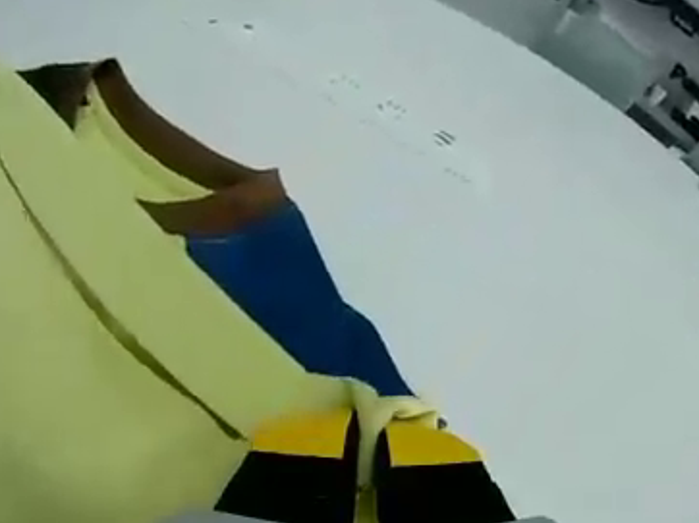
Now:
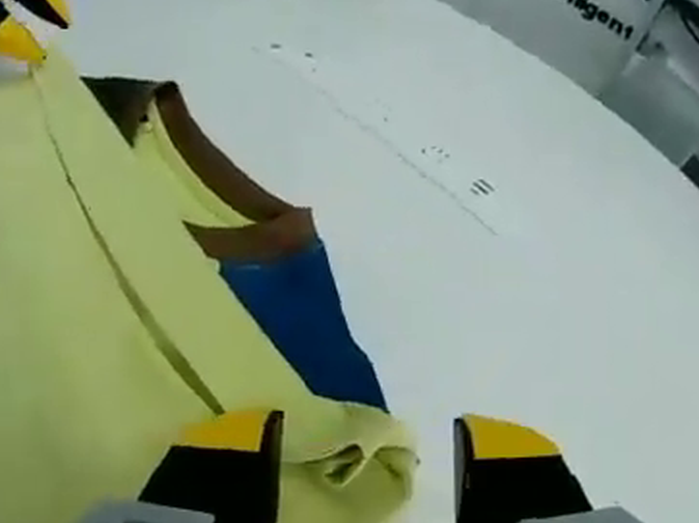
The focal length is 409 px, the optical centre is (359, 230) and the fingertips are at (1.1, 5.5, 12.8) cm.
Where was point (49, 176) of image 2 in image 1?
out of view
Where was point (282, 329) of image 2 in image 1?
[264, 303]
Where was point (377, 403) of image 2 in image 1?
[380, 373]
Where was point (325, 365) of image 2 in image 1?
[317, 338]
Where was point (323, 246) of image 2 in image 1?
[296, 207]
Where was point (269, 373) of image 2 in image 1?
[263, 354]
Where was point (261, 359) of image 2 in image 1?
[251, 340]
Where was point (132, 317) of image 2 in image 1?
[90, 317]
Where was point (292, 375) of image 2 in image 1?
[283, 355]
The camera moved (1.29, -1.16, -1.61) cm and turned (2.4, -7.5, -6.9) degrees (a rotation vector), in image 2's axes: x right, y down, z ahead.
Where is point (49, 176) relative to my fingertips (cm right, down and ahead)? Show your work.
Match in image 1: out of view, so can't triangulate
Depth ≈ 16.4 cm
Right of the camera ≈ -15.9 cm
Down from the camera ≈ -2.8 cm
From the fingertips = (right, down, depth) − fingertips = (-15.9, -2.8, 16.4) − (1.1, 5.5, 12.8) = (-17.0, -8.3, 3.6) cm
Between the fingers? no
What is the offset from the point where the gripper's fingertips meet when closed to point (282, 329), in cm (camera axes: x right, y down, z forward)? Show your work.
Match in image 1: (264, 303)
Lens distortion: small
Corrected for the turn = (264, 303) rotated by (-2.4, 7.5, 6.9) degrees = (310, 310)
Parallax in x = 310 − 282 = 28 px
Pixels from centre = 310 − 359 = -49 px
Depth = (focal length × move right − pixels from centre × move ahead) ÷ parallax = (409 × 1.29 − (-49) × (-1.61)) ÷ 28 = (527.61 − 78.89) ÷ 28 = 448.72 ÷ 28 = 16.0 cm
Right of the camera ≈ -3.1 cm
Down from the camera ≈ 4.0 cm
From the fingertips = (right, down, depth) − fingertips = (-3.1, 4.0, 16.0) − (1.1, 5.5, 12.8) = (-4.2, -1.5, 3.2) cm
Between the fingers? no
